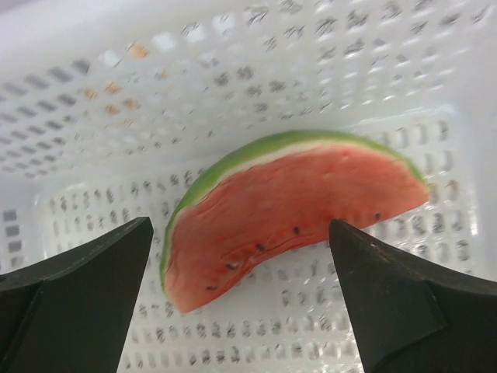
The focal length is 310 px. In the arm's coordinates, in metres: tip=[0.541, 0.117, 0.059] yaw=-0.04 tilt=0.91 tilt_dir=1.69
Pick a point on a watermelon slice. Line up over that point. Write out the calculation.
Watermelon slice: at (268, 201)
Spot straight below the gripper: (239, 226)
Gap right in the image: about 0.016 m
Gap up in the image: about 0.013 m
Image right, in the arm's axes = (cos(yaw), sin(yaw)) = (cos(-0.04), sin(-0.04)) = (0.999, -0.040)
Image up, in the arm's axes = (-sin(yaw), cos(yaw)) = (0.040, 0.999)
Move = gap right * image right + gap up * image up = 0.016 * (0.999, -0.040) + 0.013 * (0.040, 0.999) = (0.017, 0.012) m
Target = tip + move = (0.541, 0.117) + (0.017, 0.012) = (0.558, 0.129) m
Length of the move = sqrt(0.017^2 + 0.012^2) = 0.021 m
Lined up already (within 0.02 m)? 0.021 >= 0.02, so no
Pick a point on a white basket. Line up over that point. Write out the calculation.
White basket: at (126, 95)
Spot straight below the gripper: (239, 226)
Gap right in the image: about -0.042 m
Gap up in the image: about 0.057 m
Image right, in the arm's axes = (cos(yaw), sin(yaw)) = (cos(-0.04), sin(-0.04)) = (0.999, -0.040)
Image up, in the arm's axes = (-sin(yaw), cos(yaw)) = (0.040, 0.999)
Move = gap right * image right + gap up * image up = -0.042 * (0.999, -0.040) + 0.057 * (0.040, 0.999) = (-0.040, 0.059) m
Target = tip + move = (0.541, 0.117) + (-0.040, 0.059) = (0.501, 0.176) m
Length of the move = sqrt((-0.040)^2 + 0.059^2) = 0.071 m
Lined up already (within 0.02 m)? 0.071 >= 0.02, so no
